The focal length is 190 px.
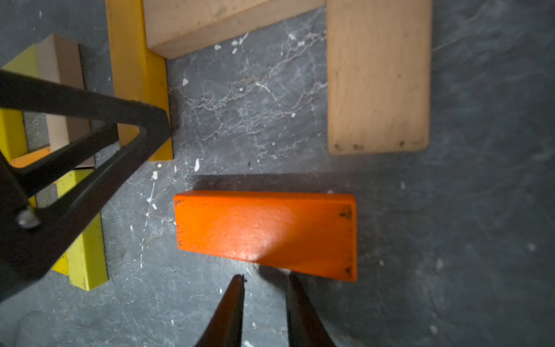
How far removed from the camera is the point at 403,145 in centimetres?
6.2

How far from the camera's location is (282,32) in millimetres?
88

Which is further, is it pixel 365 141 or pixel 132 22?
pixel 132 22

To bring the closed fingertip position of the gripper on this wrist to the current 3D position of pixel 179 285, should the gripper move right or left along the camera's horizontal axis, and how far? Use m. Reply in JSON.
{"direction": "left", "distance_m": 0.059}

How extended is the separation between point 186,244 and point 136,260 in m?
0.077

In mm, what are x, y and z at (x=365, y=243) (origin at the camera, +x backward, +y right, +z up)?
(-83, 42, -28)

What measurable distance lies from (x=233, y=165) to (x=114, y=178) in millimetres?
52

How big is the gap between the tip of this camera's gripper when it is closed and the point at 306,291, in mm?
19

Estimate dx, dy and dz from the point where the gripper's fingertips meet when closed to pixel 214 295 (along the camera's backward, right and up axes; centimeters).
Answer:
(-2.4, -3.3, -1.9)

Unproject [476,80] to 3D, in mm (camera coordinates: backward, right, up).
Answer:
(-64, 70, 29)

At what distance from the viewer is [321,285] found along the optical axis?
92mm

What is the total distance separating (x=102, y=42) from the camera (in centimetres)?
14.0

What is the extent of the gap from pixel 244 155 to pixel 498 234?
10.1 cm

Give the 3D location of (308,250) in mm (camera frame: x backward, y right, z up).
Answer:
(-77, 16, -28)

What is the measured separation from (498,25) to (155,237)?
0.189 meters

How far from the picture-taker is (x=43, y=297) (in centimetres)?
22.6

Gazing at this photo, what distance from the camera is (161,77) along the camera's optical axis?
111 millimetres

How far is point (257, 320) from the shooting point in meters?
0.108

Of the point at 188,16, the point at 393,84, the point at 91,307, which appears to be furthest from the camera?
the point at 91,307

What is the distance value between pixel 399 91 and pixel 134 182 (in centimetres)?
16.1

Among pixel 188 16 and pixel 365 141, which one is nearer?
pixel 365 141

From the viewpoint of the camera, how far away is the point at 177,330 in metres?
0.136

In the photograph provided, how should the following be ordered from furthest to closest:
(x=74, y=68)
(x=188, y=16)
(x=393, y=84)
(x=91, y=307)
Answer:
(x=91, y=307), (x=74, y=68), (x=188, y=16), (x=393, y=84)

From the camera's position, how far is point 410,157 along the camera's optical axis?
7.3cm

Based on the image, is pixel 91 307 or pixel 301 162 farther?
pixel 91 307

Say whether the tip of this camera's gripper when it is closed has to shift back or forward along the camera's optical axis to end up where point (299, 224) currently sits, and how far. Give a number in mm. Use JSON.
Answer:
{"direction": "back", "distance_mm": 17}

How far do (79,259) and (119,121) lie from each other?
0.456 feet
